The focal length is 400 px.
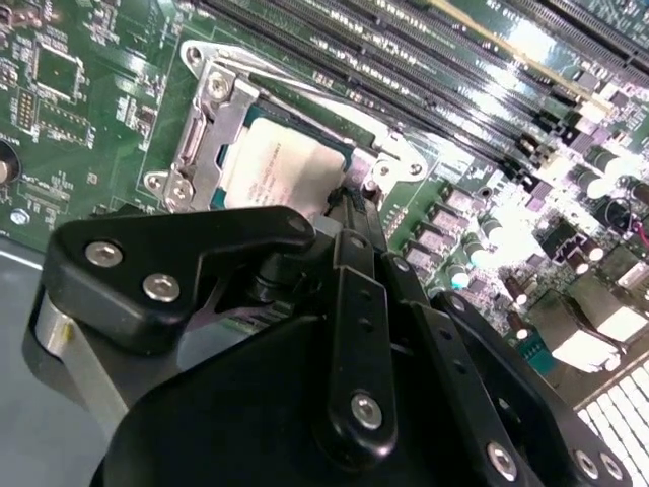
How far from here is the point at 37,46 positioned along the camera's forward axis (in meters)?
0.15

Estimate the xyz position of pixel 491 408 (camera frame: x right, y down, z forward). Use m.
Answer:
(0.033, 0.033, 0.078)

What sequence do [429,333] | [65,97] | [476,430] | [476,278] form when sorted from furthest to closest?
[476,278]
[65,97]
[429,333]
[476,430]

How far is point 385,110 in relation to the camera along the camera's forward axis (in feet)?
0.49

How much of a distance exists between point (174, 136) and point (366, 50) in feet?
0.27

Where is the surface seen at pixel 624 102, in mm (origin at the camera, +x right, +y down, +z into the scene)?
(112, -51, 147)

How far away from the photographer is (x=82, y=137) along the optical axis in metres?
0.16

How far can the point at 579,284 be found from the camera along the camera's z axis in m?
0.18

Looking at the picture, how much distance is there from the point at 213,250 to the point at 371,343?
0.04 meters

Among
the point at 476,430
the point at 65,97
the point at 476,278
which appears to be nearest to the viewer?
the point at 476,430

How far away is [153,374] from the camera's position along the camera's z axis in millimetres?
70

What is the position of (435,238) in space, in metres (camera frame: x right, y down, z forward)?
(0.048, -0.001, 0.173)

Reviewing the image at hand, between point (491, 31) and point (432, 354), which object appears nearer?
point (432, 354)

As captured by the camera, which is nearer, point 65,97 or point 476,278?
point 65,97

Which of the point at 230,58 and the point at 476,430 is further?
the point at 230,58

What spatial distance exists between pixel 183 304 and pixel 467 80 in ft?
0.41

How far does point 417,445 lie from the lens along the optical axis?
0.07 metres

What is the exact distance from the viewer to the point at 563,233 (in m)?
0.17

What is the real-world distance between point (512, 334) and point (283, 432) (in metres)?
0.18

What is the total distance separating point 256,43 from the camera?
142 millimetres

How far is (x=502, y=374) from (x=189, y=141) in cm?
13.4

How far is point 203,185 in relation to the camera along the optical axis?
16.5 cm

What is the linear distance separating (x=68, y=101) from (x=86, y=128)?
0.01m
